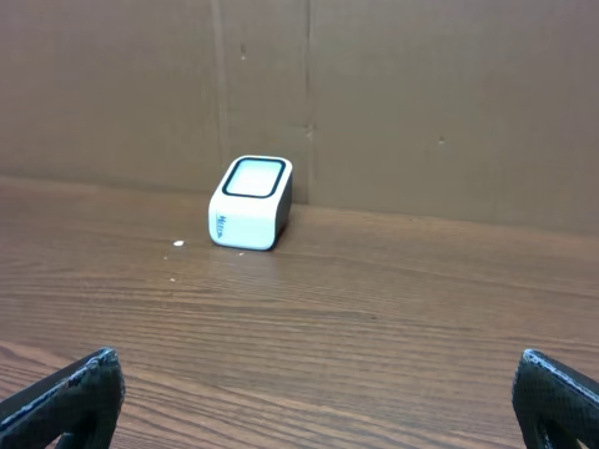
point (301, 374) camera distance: 0.336 m
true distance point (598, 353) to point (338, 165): 0.404 m
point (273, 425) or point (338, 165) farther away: Point (338, 165)
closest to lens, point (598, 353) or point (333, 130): Point (598, 353)
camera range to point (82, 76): 0.683 m
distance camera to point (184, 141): 0.682 m
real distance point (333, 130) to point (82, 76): 0.432 m
